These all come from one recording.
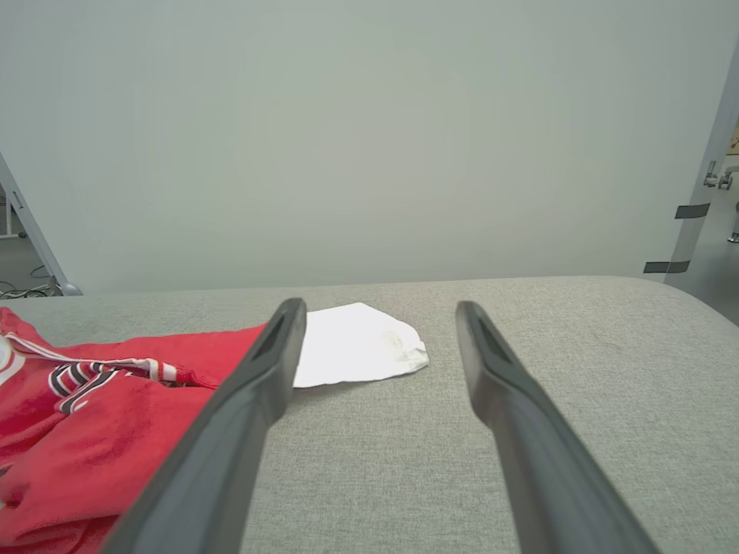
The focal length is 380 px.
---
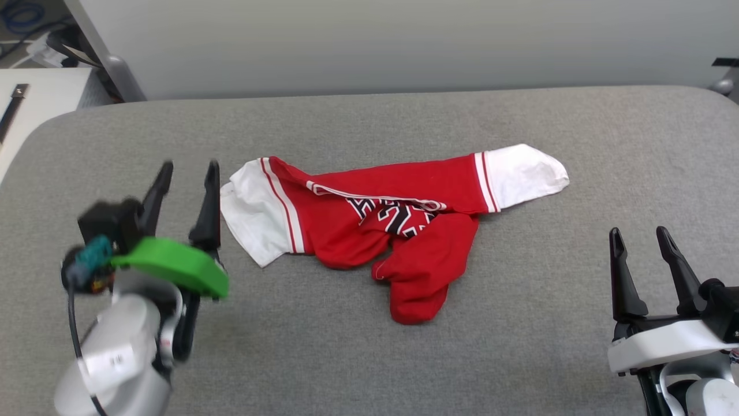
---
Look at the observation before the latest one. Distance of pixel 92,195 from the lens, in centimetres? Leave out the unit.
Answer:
69.8
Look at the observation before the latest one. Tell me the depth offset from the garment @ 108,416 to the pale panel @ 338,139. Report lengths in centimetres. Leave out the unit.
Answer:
36.4
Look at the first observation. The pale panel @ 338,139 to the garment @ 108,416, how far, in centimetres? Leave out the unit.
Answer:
47.7
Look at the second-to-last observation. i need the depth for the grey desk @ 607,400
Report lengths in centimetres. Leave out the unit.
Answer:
27.5
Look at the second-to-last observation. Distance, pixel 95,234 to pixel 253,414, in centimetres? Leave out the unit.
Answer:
86.1
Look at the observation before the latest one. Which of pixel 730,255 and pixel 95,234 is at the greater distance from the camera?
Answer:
pixel 730,255
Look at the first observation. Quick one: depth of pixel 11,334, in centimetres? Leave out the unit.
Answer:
29.8
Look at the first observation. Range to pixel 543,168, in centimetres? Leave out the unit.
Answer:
54.9
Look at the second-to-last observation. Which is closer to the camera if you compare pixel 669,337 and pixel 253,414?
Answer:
pixel 253,414
